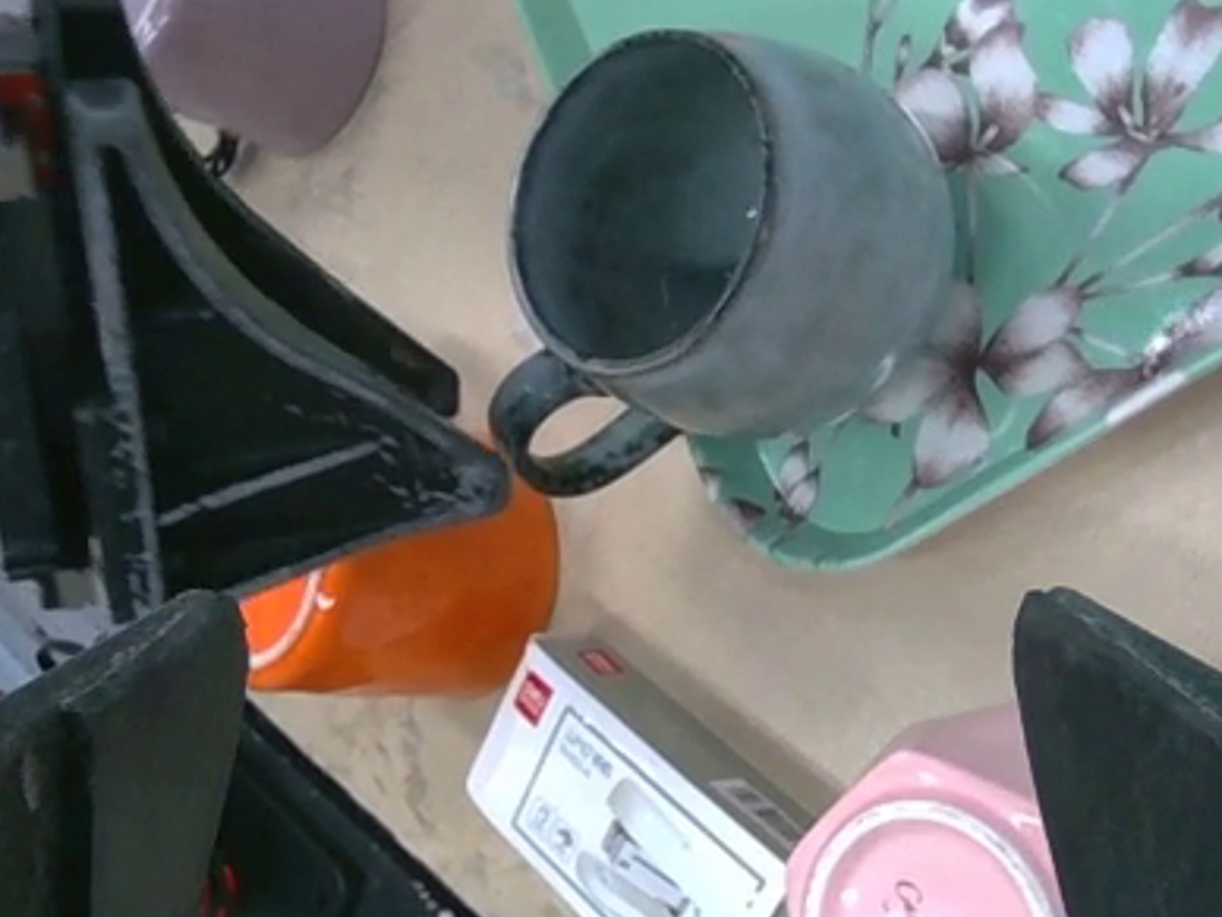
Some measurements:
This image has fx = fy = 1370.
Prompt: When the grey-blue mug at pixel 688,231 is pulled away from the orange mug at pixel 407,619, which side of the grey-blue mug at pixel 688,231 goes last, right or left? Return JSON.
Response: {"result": "left"}

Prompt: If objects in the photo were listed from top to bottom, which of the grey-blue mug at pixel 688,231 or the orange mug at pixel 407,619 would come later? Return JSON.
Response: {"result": "the orange mug"}

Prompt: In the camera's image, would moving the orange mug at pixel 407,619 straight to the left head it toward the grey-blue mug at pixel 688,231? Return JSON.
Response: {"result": "no"}

